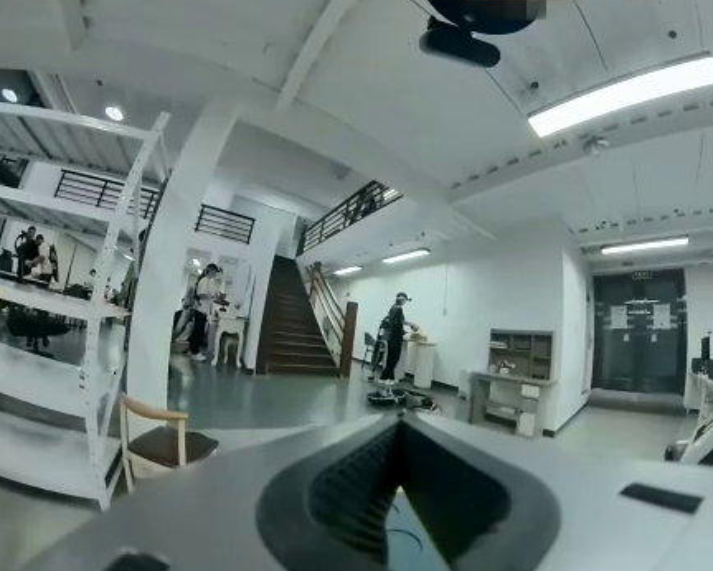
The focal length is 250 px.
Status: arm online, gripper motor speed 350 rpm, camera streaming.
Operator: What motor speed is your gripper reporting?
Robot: 350 rpm
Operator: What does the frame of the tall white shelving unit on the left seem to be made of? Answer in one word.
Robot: Metal
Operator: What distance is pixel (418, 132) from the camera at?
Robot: 1.87 metres
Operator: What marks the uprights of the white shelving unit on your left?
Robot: Rows of small holes
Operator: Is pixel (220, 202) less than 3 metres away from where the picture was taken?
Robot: no
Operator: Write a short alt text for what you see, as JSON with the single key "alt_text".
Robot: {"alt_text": "Wide-angle view of a white-walled indoor space with a staircase, shelving and several people standing at work areas"}
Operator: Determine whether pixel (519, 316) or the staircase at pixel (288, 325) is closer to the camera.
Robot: pixel (519, 316)
